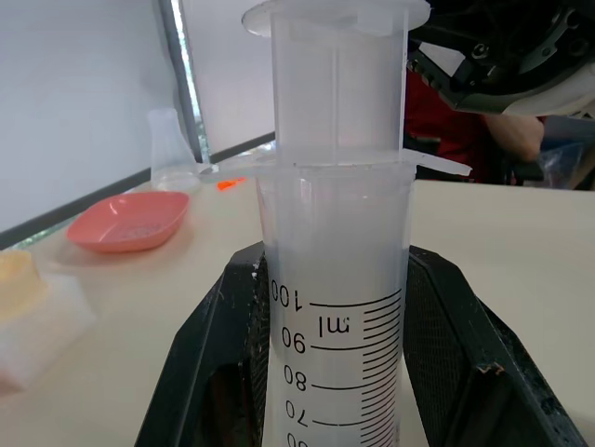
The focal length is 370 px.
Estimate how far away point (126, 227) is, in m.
0.516
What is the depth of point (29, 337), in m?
0.281
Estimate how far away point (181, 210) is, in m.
0.526
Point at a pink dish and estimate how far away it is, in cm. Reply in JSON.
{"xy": [125, 223], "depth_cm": 52.5}
